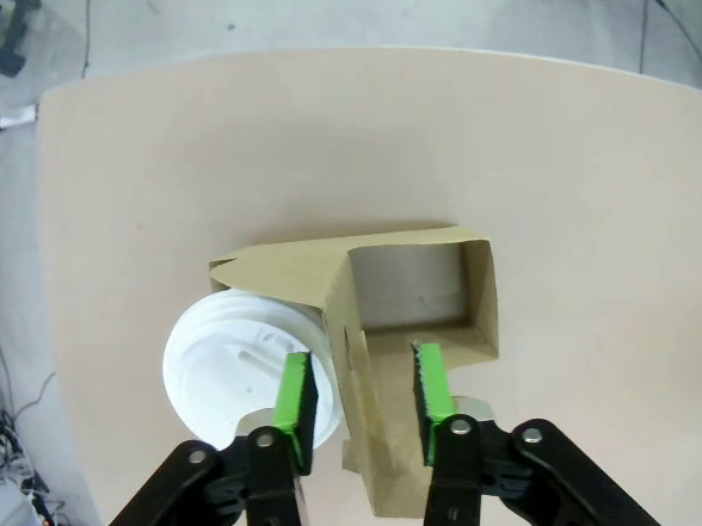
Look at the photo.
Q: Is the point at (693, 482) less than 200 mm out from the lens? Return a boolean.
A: False
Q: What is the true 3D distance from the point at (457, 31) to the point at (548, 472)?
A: Roughly 1273 mm
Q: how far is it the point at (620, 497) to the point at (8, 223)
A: Roughly 1759 mm
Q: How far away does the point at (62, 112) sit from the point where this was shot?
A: Roughly 343 mm
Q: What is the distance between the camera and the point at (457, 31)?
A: Roughly 1104 mm
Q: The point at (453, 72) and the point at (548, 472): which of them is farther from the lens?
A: The point at (453, 72)
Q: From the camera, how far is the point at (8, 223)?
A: Roughly 1228 mm
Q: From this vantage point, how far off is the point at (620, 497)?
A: Roughly 73 mm
